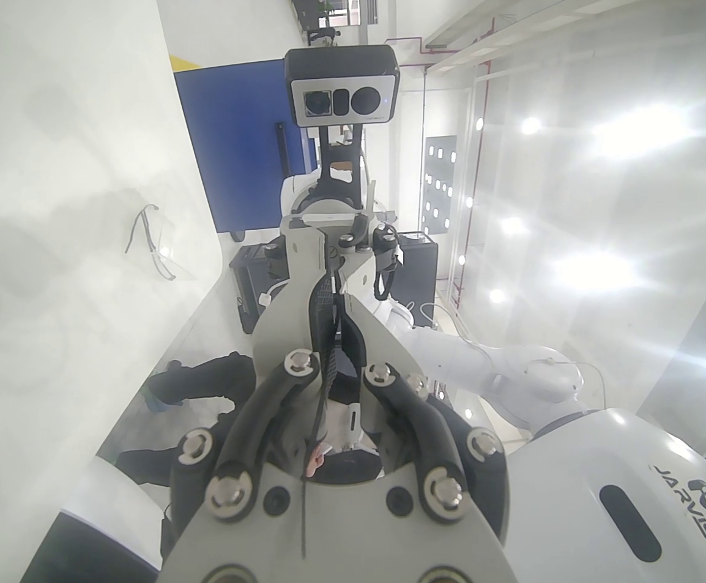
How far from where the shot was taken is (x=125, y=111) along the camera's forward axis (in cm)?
32.3

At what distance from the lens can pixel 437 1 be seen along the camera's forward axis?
5049 millimetres

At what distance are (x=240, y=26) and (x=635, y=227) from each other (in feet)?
15.991

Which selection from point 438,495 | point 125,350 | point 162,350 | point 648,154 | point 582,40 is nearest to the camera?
point 438,495

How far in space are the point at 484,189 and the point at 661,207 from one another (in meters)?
2.813

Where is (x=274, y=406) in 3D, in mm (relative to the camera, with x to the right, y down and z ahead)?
(-21, 31, 77)

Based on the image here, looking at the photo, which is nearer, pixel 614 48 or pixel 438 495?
pixel 438 495

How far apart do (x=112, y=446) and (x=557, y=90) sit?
5.791 m

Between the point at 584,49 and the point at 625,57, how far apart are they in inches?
24.38

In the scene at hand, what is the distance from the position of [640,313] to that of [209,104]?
15.542 feet

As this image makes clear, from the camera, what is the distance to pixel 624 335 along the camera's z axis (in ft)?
11.874

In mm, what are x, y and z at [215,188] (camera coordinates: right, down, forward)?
(-383, -286, 796)

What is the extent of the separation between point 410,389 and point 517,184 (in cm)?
564.9

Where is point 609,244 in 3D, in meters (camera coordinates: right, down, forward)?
(3.251, -0.593, 3.657)

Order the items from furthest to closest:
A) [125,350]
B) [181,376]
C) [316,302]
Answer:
[181,376] → [125,350] → [316,302]

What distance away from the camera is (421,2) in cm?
504.5

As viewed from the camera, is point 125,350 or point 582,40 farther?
point 582,40

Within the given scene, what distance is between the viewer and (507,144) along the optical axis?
4906 millimetres

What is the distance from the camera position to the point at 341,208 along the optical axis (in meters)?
0.230

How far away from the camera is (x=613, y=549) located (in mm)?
239

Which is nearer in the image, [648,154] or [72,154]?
[72,154]

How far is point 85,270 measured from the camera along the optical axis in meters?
0.257

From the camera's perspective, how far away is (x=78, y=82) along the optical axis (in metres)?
0.254
